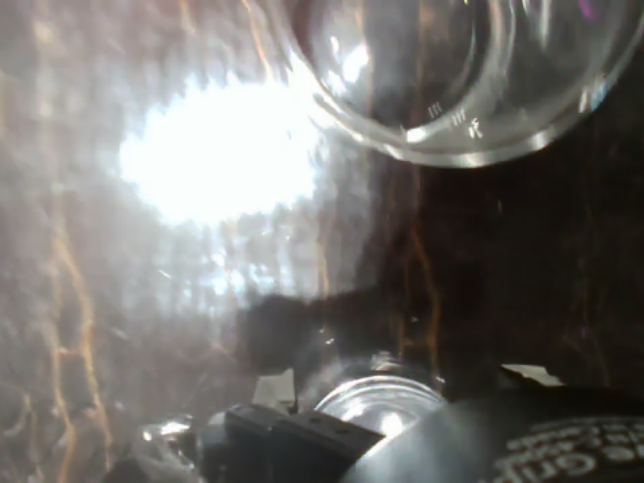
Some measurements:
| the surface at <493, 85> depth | 0.244 metres |
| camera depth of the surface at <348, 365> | 0.261 metres |
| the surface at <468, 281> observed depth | 0.257 metres |
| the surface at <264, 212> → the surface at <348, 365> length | 0.075 metres |
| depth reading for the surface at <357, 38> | 0.239 metres |
